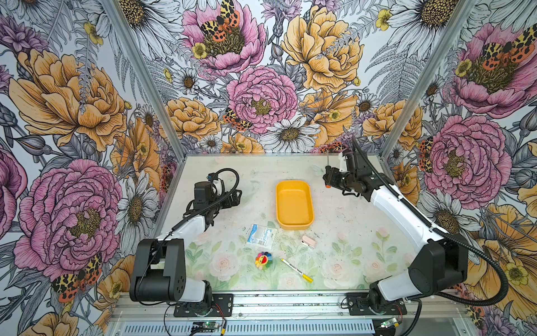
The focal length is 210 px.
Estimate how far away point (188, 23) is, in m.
0.784
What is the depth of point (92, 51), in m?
0.660
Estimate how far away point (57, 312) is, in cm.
55.7
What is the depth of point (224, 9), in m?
0.756
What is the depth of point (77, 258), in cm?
61.3
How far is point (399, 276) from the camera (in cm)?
56.4
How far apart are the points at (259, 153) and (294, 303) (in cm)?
79.7
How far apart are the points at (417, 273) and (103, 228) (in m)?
0.914
